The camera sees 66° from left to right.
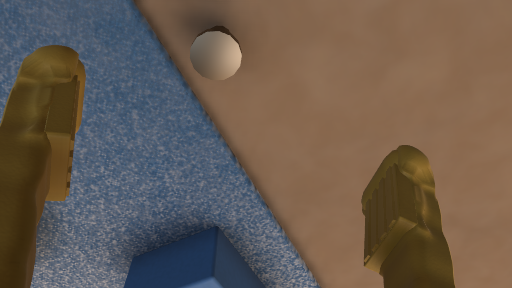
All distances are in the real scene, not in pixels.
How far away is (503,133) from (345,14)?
232 mm

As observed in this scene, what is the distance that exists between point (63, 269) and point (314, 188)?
13.92 inches

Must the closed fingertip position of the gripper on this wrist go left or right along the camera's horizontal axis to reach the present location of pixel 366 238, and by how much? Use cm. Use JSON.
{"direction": "right", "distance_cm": 4.1}

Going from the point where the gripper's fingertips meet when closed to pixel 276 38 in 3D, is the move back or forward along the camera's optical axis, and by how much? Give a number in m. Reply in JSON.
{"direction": "forward", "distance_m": 0.238}

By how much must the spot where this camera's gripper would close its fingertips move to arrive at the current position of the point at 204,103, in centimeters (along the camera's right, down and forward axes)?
(-4.8, -3.9, 27.5)

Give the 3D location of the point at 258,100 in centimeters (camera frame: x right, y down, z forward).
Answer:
(0.3, -4.5, 41.0)

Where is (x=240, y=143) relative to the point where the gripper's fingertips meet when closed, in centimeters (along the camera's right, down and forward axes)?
(-1.1, 0.3, 30.3)

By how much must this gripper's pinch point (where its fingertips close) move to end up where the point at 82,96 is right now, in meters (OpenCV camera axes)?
(-0.047, -0.011, -0.016)

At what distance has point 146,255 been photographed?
0.51 m

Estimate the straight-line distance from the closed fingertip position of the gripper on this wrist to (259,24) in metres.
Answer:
0.25

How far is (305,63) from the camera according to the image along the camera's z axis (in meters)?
0.39

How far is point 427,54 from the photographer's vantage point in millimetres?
384

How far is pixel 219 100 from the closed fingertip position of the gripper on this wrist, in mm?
278

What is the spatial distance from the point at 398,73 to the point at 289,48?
11.4cm

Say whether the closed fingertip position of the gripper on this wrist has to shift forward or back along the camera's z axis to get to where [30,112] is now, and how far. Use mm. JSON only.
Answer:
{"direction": "back", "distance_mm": 41}

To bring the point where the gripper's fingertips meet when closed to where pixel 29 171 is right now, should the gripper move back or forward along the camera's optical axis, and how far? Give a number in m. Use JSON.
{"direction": "back", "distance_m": 0.055}

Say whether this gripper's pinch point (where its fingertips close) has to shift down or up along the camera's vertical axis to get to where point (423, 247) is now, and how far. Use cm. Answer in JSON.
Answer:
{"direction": "down", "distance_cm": 3.0}

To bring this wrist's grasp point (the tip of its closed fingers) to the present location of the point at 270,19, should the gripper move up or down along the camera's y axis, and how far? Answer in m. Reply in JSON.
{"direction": "up", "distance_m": 0.111}

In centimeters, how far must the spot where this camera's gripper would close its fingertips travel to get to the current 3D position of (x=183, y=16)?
25.9

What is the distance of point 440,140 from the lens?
440 mm
